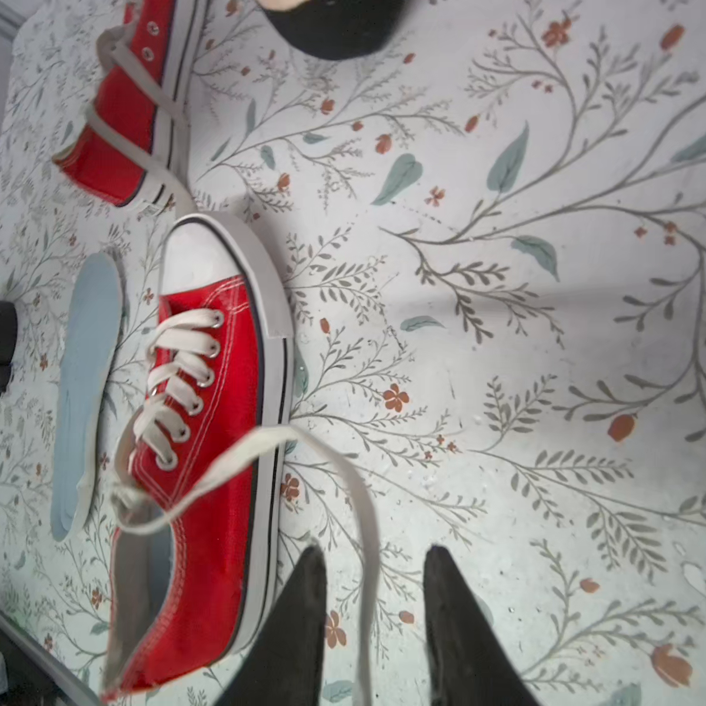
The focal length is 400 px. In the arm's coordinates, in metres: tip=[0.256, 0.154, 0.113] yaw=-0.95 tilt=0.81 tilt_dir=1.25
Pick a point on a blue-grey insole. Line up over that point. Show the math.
Blue-grey insole: at (95, 300)
Spot straight below the gripper: (496, 498)
Offset right in the image ~ -0.355 m
Offset up in the image ~ 0.131 m
Image right, in the arm's axes = (cos(yaw), sin(yaw)) = (cos(-0.95), sin(-0.95)) = (0.582, -0.813)
Image up, in the arm's axes = (-sin(yaw), cos(yaw)) = (0.813, 0.582)
Move = offset right * image right + offset up * image up = -0.355 * (0.582, -0.813) + 0.131 * (0.813, 0.582) = (-0.100, 0.365) m
Goal = tip + move = (0.256, 0.154) + (-0.100, 0.365) = (0.156, 0.519) m
Length of the move = sqrt((-0.100)**2 + 0.365**2) = 0.378 m
Already lined up (within 0.02 m)? 0.378 >= 0.02, so no
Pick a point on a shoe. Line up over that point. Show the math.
Shoe: at (146, 52)
Spot straight below the gripper: (496, 498)
Offset right in the image ~ -0.241 m
Offset up in the image ~ 0.293 m
Image right, in the arm's axes = (cos(yaw), sin(yaw)) = (cos(-0.95), sin(-0.95)) = (0.582, -0.813)
Image up, in the arm's axes = (-sin(yaw), cos(yaw)) = (0.813, 0.582)
Move = offset right * image right + offset up * image up = -0.241 * (0.582, -0.813) + 0.293 * (0.813, 0.582) = (0.098, 0.366) m
Goal = tip + move = (0.256, 0.154) + (0.098, 0.366) = (0.354, 0.520) m
Length of the move = sqrt(0.098**2 + 0.366**2) = 0.379 m
Already lined up (within 0.02 m)? 0.379 >= 0.02, so no
